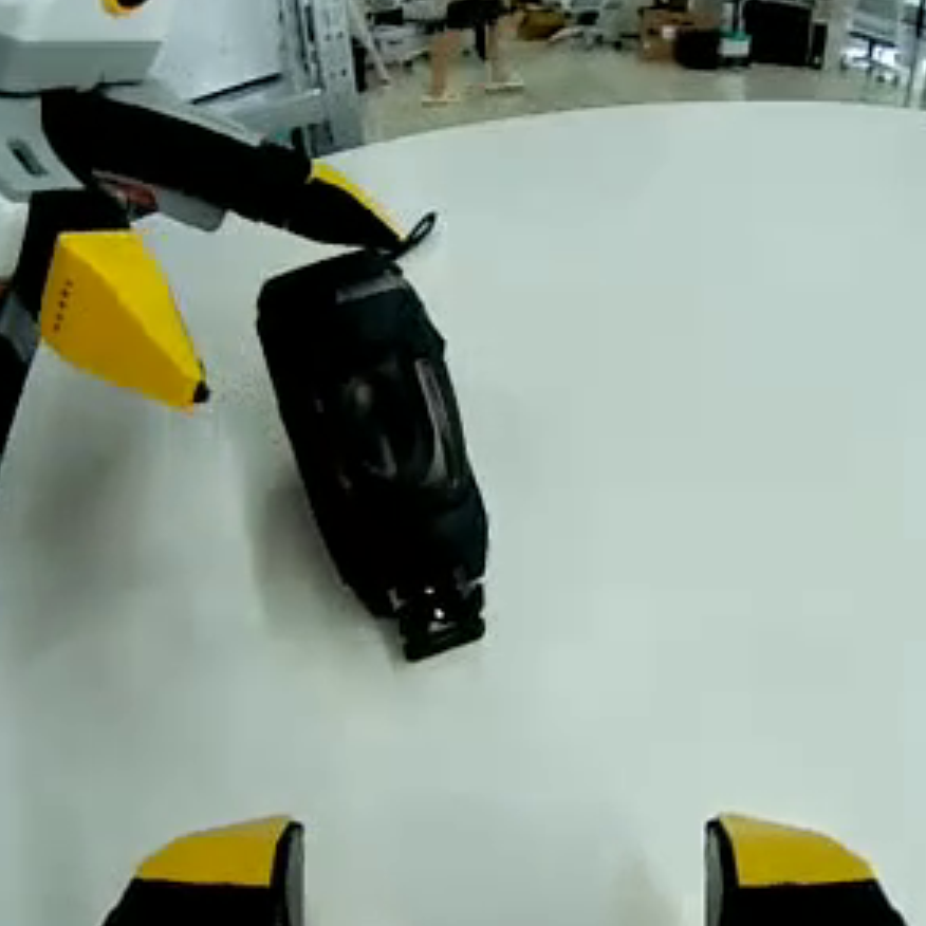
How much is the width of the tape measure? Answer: About 44 millimetres.
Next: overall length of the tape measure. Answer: About 111 millimetres.
